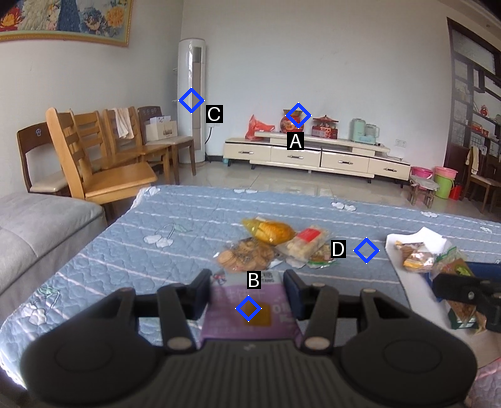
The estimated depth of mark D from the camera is 0.38 meters.
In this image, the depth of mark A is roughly 2.46 meters.
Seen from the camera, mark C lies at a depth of 2.39 meters.
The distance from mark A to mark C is 1.24 meters.
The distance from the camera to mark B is 0.11 meters.
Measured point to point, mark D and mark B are 0.35 meters apart.
